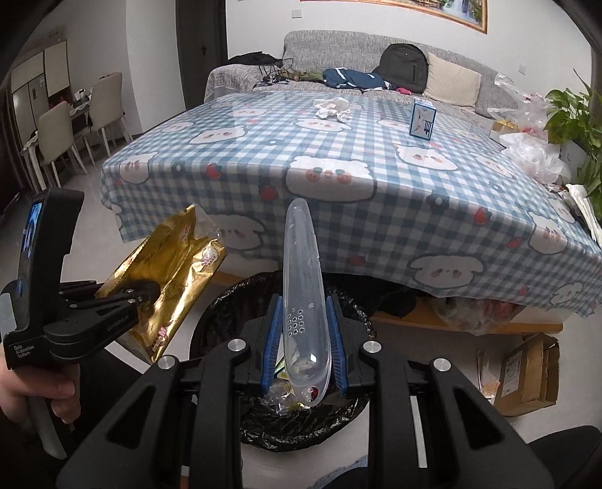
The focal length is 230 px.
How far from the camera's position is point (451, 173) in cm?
26.6

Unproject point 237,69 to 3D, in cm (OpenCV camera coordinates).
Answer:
(-40.4, -102.2, 101.7)

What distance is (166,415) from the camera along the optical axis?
0.043m

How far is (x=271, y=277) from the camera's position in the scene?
0.394 meters

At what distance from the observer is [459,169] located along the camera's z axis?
0.913ft

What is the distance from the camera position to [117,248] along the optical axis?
33.17 inches

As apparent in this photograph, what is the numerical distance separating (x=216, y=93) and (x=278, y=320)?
4.783 ft

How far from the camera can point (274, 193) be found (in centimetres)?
28.0

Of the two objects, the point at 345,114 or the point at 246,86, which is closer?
the point at 345,114

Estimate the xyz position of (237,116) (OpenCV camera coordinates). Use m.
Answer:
(-0.153, -0.286, 0.442)

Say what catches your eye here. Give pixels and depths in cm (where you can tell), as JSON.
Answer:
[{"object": "small blue-and-white carton", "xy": [422, 120], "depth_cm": 33.9}, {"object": "black bag", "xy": [233, 320], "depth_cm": 39.4}, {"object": "clear plastic case", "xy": [303, 286]}, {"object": "cardboard box", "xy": [527, 376]}]

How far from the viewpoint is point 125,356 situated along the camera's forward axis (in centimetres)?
49.5

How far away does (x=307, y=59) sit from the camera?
1.321m

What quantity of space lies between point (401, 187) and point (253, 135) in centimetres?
24.2

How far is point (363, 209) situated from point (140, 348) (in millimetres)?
281

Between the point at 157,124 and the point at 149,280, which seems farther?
the point at 157,124

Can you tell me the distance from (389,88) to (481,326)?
1407 millimetres

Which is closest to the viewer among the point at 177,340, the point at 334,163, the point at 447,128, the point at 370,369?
the point at 370,369
